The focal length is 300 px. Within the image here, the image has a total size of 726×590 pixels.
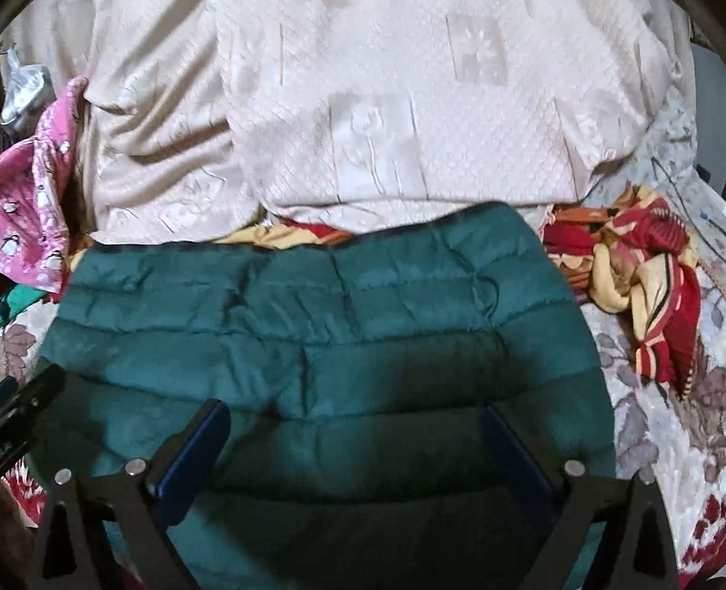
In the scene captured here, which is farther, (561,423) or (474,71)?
(474,71)

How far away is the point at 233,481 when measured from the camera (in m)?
0.100

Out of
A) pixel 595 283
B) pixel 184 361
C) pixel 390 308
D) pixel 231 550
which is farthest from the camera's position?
pixel 595 283

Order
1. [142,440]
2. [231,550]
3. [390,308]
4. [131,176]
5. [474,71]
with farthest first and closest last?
[131,176], [474,71], [390,308], [142,440], [231,550]

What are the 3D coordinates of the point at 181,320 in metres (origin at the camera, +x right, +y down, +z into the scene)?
(-0.109, 0.014, 0.158)

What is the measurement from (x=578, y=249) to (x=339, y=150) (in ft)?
1.099

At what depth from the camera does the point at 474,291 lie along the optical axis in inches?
6.89

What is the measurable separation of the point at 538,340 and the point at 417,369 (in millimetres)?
70

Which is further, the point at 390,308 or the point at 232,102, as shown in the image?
the point at 232,102

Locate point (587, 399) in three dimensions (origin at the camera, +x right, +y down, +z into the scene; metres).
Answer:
(0.115, 0.051, 0.115)

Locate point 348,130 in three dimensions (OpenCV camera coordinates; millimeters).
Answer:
(-18, -224, 364)

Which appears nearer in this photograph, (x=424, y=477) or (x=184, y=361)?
(x=424, y=477)

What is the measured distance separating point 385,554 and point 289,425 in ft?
0.236

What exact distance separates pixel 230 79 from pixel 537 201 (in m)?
0.467

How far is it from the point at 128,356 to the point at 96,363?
41 millimetres

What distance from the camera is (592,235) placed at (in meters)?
0.327

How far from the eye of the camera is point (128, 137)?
36.5cm

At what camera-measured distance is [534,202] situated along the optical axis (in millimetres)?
343

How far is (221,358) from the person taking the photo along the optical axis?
13.9 centimetres

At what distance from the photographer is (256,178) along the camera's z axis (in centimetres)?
38.4

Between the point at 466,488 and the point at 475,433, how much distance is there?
25 mm

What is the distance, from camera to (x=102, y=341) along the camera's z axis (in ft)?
0.516

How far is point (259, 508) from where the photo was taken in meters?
0.092
